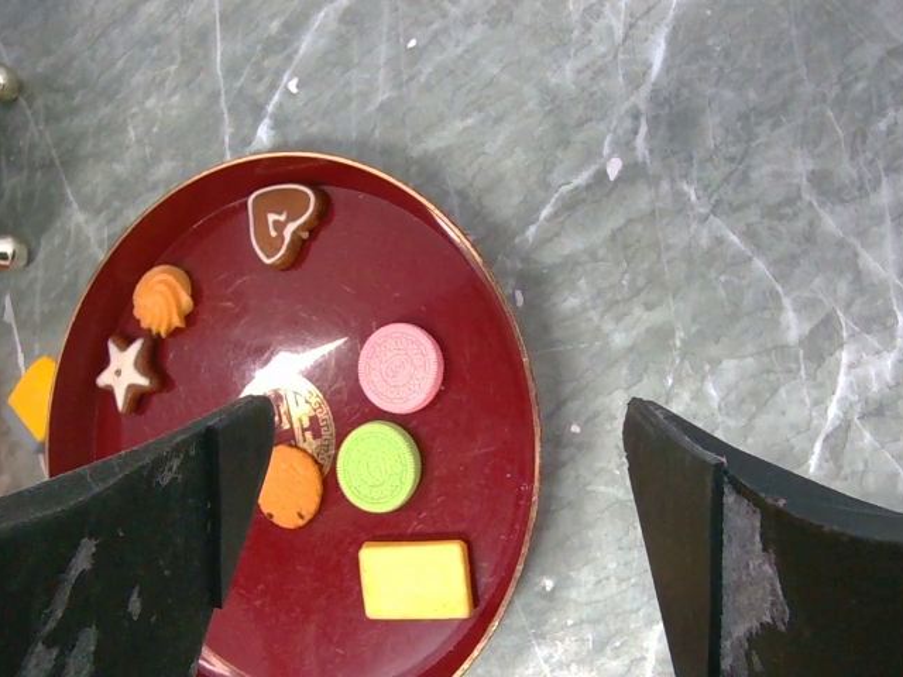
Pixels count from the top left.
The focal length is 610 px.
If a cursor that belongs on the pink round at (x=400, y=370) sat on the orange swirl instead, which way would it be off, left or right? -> Left
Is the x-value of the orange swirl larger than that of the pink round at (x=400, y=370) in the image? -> No
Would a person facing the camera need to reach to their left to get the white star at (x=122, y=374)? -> No
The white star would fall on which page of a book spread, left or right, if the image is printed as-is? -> Left
